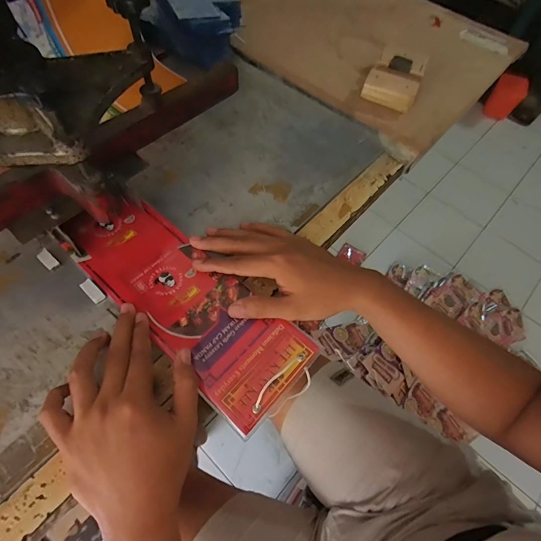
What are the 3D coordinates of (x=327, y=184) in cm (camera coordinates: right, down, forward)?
(7.6, -11.4, 45.4)

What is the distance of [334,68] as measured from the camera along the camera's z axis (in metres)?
0.602

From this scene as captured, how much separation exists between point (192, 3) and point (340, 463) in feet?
2.244

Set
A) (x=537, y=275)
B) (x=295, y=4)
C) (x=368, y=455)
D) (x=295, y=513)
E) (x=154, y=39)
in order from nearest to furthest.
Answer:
(x=368, y=455) < (x=295, y=513) < (x=154, y=39) < (x=295, y=4) < (x=537, y=275)

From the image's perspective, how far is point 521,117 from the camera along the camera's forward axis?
2.187 m

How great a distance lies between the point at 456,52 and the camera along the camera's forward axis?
0.653 meters

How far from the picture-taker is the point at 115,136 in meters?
0.363

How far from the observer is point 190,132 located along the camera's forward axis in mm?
491

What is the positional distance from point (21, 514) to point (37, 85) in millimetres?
317

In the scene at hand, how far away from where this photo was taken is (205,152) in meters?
0.469

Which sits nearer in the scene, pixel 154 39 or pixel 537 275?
pixel 154 39

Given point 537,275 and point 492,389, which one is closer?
point 492,389

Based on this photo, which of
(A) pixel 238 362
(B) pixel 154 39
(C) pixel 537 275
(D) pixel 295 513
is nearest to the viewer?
(A) pixel 238 362

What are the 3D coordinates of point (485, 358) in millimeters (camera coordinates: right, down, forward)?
(232, 95, 370)

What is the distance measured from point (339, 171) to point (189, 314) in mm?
281

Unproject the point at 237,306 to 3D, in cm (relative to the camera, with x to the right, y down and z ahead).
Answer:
(-3.3, 3.6, 34.1)

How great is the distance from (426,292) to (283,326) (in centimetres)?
114.4

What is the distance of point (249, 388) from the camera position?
31.4 centimetres

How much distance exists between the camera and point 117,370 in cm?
29.4

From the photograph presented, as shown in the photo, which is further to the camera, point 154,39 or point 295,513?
point 154,39

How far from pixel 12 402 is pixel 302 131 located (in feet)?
1.536

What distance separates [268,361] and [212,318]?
7.2cm

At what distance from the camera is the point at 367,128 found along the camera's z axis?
517 millimetres
